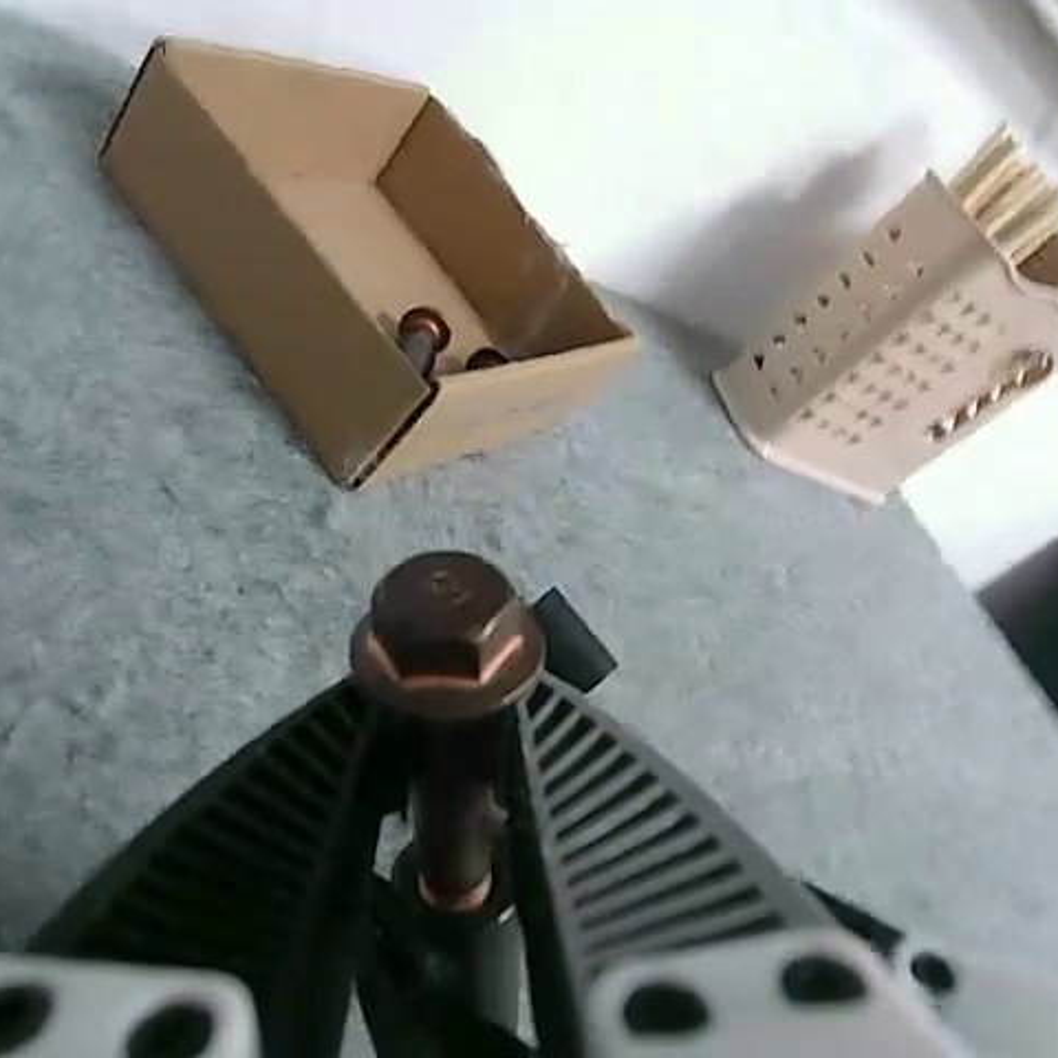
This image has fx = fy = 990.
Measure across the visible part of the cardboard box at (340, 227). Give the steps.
Real size ~ 17.4 cm
Opposite edges: (195, 43), (508, 440)
Apparent size = sqrt((508 - 195)**2 + (440 - 43)**2) = 506 px
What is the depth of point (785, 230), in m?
0.579
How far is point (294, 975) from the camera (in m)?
0.083
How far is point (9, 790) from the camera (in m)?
0.203
